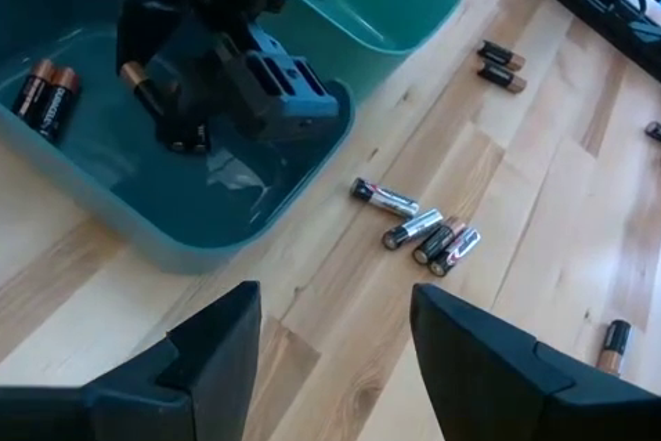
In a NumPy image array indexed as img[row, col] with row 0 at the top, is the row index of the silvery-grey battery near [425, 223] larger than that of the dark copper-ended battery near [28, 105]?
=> Yes
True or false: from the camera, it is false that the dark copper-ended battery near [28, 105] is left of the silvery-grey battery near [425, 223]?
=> False
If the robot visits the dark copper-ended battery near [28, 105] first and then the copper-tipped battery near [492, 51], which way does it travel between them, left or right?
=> Right
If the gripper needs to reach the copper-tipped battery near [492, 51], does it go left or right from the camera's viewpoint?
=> Right
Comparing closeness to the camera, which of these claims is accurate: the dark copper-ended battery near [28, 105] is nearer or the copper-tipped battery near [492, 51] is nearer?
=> The dark copper-ended battery is nearer
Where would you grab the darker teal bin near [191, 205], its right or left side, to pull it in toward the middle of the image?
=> Right
